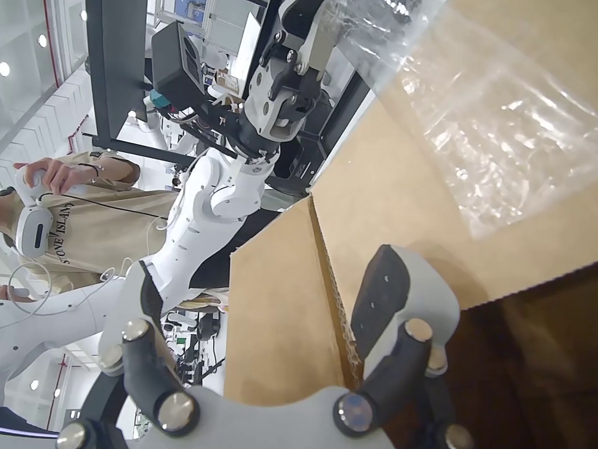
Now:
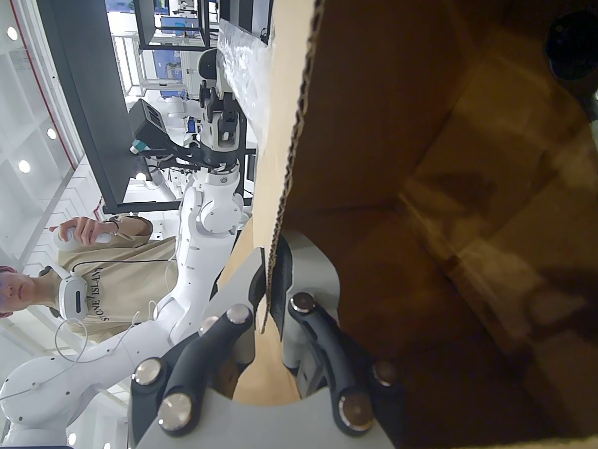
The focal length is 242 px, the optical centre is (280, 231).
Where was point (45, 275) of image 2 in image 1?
[5, 195]
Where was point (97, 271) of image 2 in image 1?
[66, 207]
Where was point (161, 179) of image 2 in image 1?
[156, 123]
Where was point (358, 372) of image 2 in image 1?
on the gripper
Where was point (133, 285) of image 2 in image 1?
[106, 233]
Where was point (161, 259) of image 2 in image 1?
[143, 212]
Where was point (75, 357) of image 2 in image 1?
[31, 307]
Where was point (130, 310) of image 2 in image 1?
[97, 258]
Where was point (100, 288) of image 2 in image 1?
[66, 226]
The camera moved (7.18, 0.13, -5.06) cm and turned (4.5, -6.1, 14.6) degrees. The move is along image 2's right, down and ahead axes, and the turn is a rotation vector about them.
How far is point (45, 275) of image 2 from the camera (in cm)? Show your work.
Match in image 1: (5, 195)
Lens distortion: too large to triangulate
Estimated depth ≈ 78.5 cm
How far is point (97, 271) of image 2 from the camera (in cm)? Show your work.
Match in image 1: (66, 207)
Lens distortion: too large to triangulate
Estimated depth ≈ 77.9 cm
